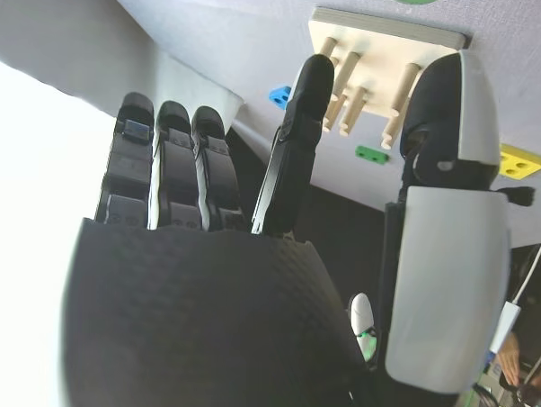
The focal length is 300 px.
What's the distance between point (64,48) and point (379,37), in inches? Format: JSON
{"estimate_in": 13.9}
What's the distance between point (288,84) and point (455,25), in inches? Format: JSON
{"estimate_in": 8.0}
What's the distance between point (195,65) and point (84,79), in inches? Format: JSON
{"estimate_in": 5.7}
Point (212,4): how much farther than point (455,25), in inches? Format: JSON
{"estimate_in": 3.6}
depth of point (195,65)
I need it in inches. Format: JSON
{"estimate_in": 17.0}
